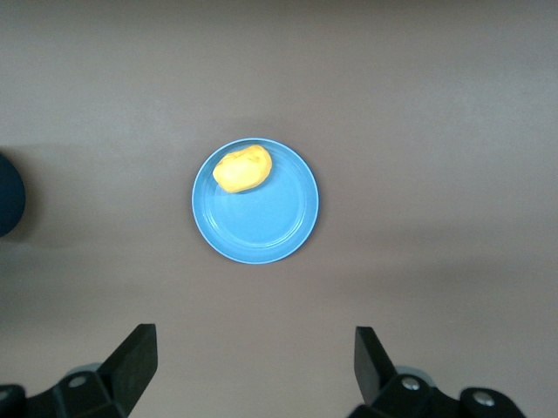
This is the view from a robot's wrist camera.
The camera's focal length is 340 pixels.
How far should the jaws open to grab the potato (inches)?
2.4
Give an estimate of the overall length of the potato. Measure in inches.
3.5
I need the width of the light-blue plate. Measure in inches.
7.9
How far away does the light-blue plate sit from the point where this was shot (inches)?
21.7
